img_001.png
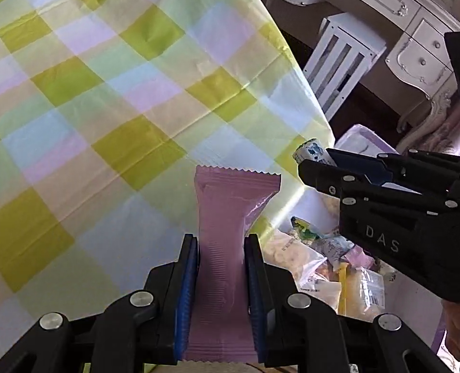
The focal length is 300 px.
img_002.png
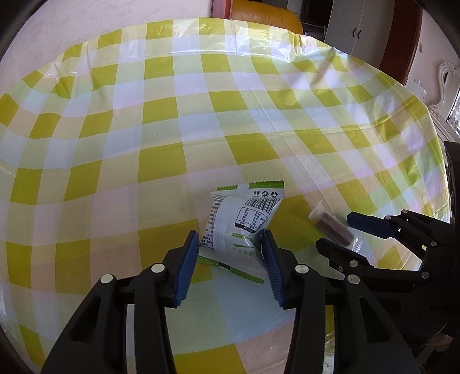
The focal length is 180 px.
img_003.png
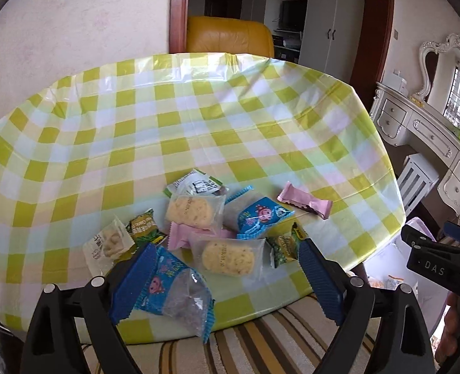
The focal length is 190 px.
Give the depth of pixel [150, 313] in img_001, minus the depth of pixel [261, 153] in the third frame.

-30.6 centimeters.

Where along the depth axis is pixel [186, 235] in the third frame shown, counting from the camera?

20.8 centimeters.

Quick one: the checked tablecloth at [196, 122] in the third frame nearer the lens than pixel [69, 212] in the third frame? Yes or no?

No.

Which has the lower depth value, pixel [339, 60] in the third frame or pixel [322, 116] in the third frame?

Pixel [322, 116] in the third frame.

